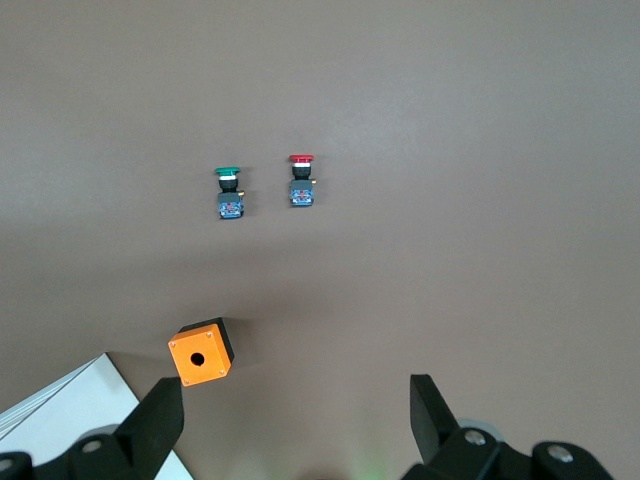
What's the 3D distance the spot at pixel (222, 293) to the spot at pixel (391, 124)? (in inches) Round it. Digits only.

15

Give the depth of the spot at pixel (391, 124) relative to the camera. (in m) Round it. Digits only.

0.61

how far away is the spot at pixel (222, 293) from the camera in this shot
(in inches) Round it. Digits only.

26

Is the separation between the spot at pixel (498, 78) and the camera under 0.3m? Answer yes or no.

No

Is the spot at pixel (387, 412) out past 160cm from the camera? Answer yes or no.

No

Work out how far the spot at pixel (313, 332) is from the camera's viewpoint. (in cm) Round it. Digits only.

66

